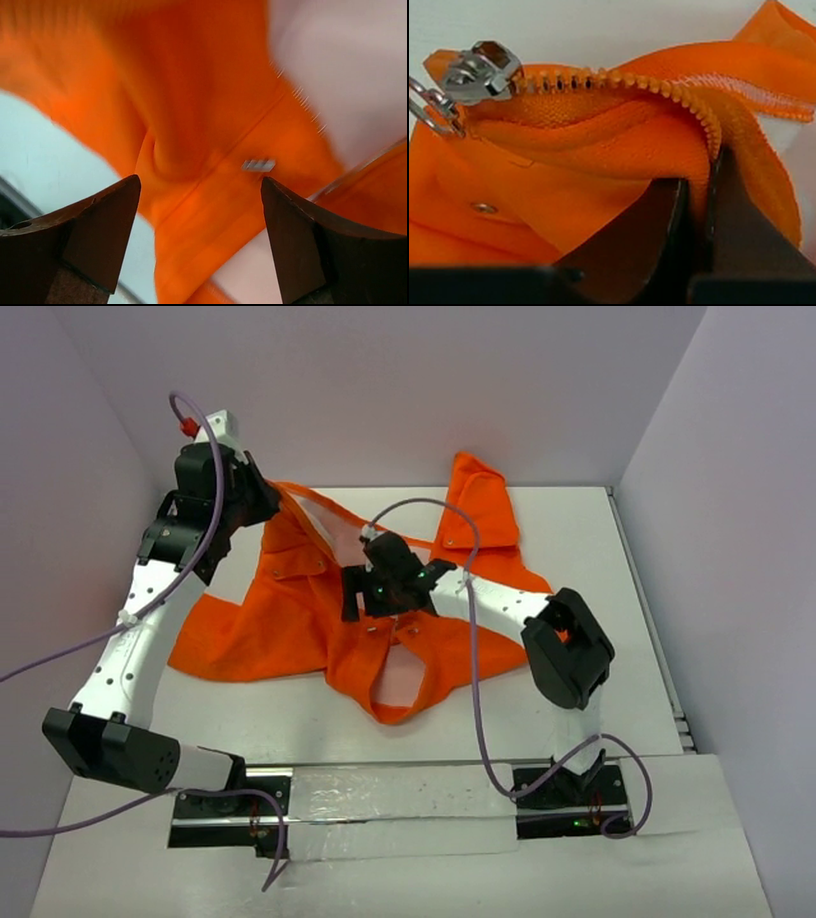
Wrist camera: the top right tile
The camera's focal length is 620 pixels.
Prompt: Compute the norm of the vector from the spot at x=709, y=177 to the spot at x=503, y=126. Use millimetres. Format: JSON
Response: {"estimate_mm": 44}

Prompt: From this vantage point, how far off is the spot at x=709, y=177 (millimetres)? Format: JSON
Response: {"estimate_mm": 121}

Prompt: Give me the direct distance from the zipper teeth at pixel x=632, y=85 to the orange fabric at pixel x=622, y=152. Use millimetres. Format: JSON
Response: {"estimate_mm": 14}

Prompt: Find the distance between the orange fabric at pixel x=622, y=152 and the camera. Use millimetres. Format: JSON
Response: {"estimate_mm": 131}

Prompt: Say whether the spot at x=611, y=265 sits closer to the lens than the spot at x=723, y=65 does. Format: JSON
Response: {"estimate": true}

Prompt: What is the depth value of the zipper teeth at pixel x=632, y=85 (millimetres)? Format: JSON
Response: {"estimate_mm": 127}

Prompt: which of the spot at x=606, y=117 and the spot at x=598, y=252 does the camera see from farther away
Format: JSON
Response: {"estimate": "spot at x=606, y=117"}

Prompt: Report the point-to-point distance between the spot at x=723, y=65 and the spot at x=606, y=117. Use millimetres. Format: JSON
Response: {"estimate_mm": 38}

